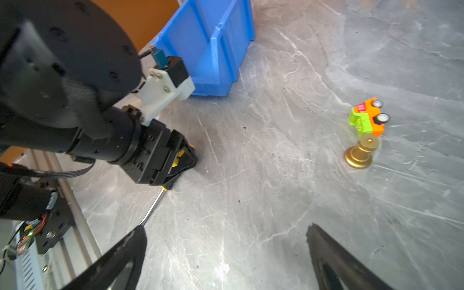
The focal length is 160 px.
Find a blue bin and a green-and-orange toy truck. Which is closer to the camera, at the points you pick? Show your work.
Blue bin: pixel (203, 46), depth ≈ 45.2 cm
Green-and-orange toy truck: pixel (366, 118), depth ≈ 21.4 cm
Depths: 21.4 < 45.2
Answer: green-and-orange toy truck
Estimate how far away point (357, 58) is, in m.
0.293
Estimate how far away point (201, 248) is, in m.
0.226
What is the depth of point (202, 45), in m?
0.449
